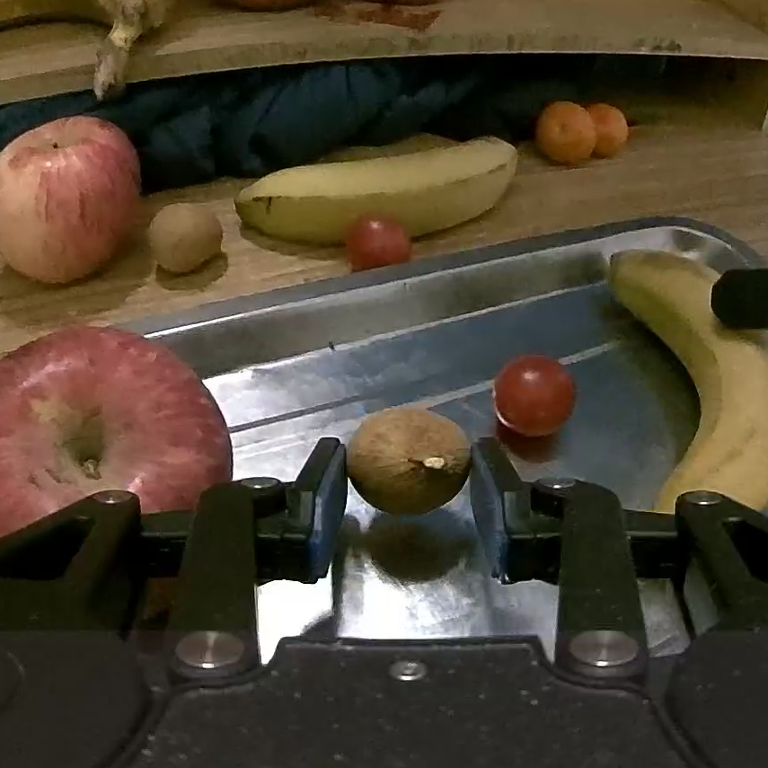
Query: If you flipped this picture across its vertical axis, on which side of the apple would the grape at pixel (532, 393) be: right or left?
Result: left
Query: Which appears later when sweeping across the photo from right to left, the apple or the kiwi?
Result: the apple
Query: If depth keying removed only the more distant of the grape at pixel (532, 393) and the apple, would the apple disappear from the picture?
Result: no
Query: In a left-right flipped copy of this picture, which side would the grape at pixel (532, 393) be on relative to the kiwi, right or left?
Result: left
Query: Rebuilding this photo as paper cutout layers, should the apple be placed behind the grape at pixel (532, 393)?
Result: no
